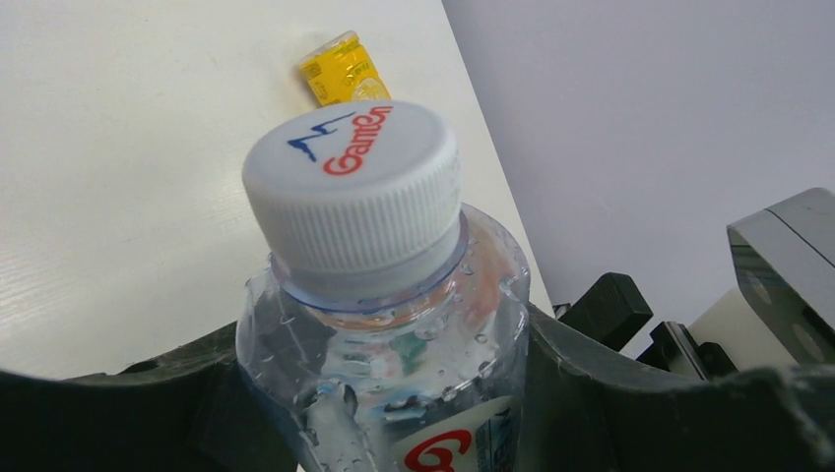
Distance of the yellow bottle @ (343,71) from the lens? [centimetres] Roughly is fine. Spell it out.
Forty-one centimetres
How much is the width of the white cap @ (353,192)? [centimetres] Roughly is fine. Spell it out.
Four centimetres
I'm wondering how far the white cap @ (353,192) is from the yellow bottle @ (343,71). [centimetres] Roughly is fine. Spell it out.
Thirty-eight centimetres
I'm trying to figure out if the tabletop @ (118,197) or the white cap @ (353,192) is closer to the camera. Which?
The white cap
